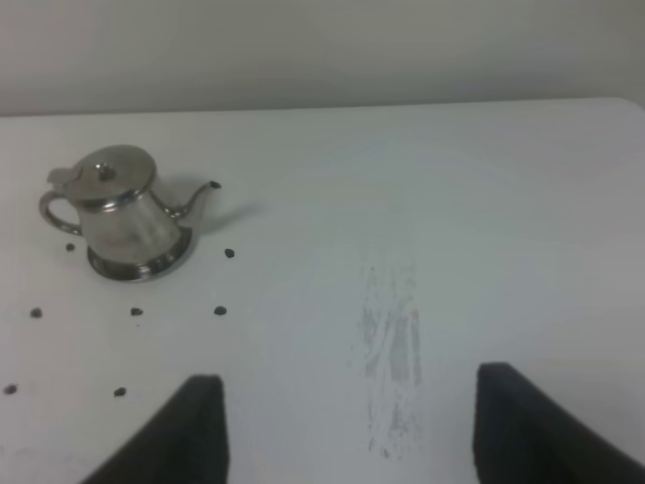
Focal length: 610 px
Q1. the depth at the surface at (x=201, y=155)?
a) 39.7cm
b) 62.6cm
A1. b

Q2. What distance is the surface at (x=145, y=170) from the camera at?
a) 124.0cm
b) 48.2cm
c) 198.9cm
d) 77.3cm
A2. b

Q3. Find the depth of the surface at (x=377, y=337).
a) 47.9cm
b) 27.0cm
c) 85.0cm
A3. a

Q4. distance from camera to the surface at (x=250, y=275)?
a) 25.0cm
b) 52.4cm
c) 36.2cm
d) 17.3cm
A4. b

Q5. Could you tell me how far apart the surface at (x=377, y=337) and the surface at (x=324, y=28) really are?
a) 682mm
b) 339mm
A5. b

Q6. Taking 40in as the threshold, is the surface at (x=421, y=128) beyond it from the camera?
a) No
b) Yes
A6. a

